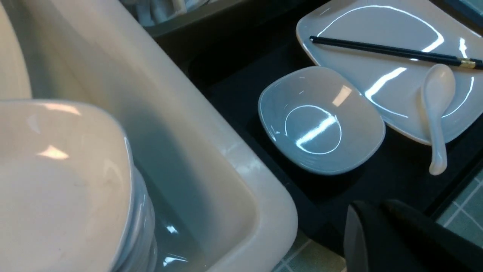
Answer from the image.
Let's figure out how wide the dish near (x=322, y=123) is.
0.128 metres
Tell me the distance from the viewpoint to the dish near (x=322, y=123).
0.395 metres
